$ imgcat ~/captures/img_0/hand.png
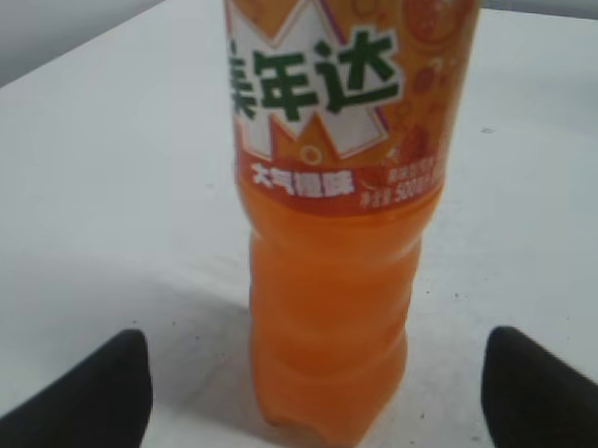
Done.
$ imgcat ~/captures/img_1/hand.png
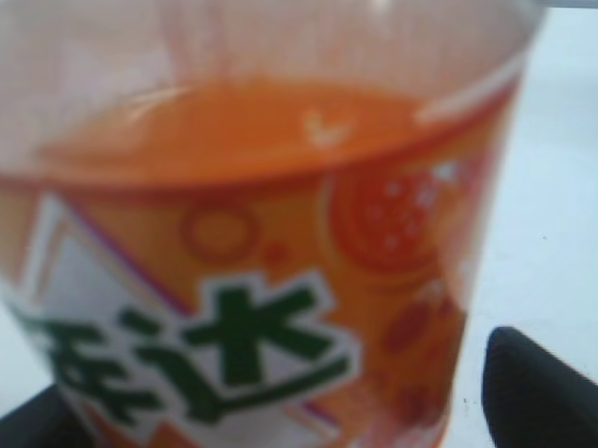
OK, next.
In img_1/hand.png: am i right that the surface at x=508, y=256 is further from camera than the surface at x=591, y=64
No

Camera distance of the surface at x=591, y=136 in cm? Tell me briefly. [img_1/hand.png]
The surface at x=591, y=136 sits about 33.5 cm away.

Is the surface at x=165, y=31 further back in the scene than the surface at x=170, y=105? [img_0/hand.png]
Yes

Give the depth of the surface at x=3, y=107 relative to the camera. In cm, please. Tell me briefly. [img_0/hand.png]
About 40.0 cm.

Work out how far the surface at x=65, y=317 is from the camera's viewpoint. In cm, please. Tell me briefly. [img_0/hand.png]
It's 24.0 cm away.

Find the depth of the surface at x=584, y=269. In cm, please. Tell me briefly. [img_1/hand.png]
24.7 cm from the camera.

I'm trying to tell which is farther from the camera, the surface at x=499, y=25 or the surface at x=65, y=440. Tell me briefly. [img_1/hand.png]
It would be the surface at x=499, y=25.

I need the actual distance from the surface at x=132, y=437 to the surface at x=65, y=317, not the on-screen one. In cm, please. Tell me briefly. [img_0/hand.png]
Looks like 15.0 cm.

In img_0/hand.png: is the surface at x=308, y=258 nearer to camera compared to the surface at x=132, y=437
No

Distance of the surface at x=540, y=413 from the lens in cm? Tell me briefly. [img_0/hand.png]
Somewhere near 9.4 cm.

